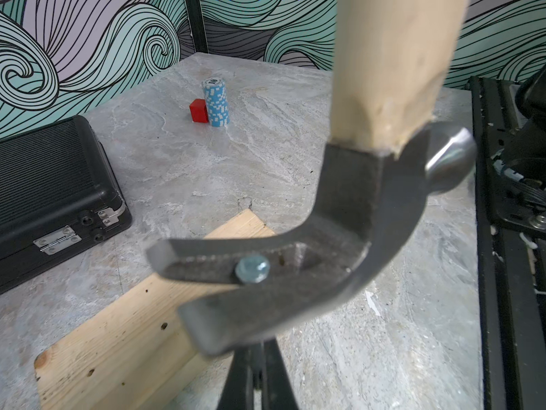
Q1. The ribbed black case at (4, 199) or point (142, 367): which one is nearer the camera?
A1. Should be point (142, 367).

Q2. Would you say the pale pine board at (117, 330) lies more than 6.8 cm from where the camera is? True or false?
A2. true

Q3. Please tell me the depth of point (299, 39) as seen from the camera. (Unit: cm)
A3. About 63.7 cm from the camera.

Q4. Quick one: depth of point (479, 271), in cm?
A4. Its depth is about 24.8 cm.

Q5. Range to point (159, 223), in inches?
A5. The camera is 11.3 in from point (159, 223).

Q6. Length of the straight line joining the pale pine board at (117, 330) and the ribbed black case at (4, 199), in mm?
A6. roughly 213 mm

